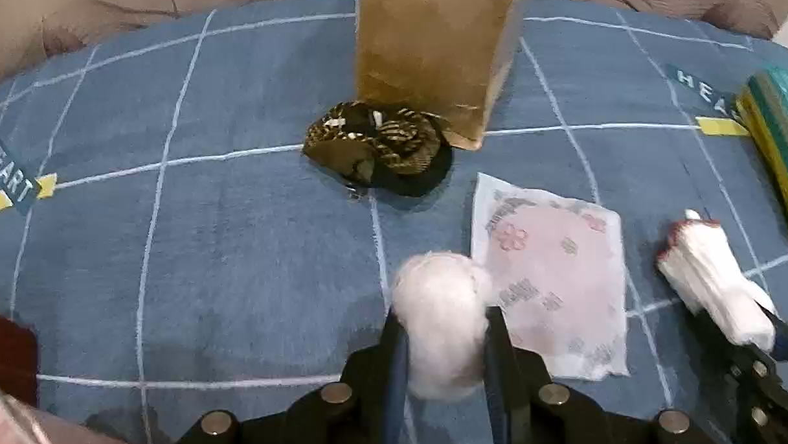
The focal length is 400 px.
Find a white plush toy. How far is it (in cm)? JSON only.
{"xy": [441, 293], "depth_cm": 11.3}
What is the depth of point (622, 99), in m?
0.270
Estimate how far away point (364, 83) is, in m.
0.203
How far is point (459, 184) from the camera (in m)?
0.212
